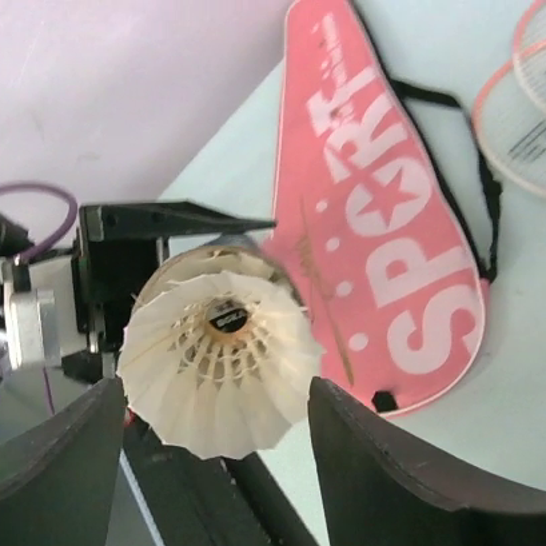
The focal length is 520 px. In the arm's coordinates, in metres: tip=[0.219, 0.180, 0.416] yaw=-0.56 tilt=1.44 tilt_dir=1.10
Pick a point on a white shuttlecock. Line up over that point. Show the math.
White shuttlecock: at (218, 350)
Spot straight below the gripper: (288, 425)
Gap right in the picture ~ -0.020 m
Gap up in the picture ~ 0.029 m
Picture right, in the arm's axes = (cos(yaw), sin(yaw)) = (cos(-0.56), sin(-0.56)) = (0.847, -0.531)
Picture up, in the arm's axes = (-sin(yaw), cos(yaw)) = (0.531, 0.847)
Move = gap right * picture right + gap up * picture up = -0.020 * (0.847, -0.531) + 0.029 * (0.531, 0.847) = (-0.002, 0.035) m
Target = tip + move = (0.219, 0.180) + (-0.002, 0.035) = (0.217, 0.215) m
Length of the move = sqrt((-0.002)**2 + 0.035**2) = 0.035 m
Lined up to begin with (within 0.02 m)? 0.035 >= 0.02, so no
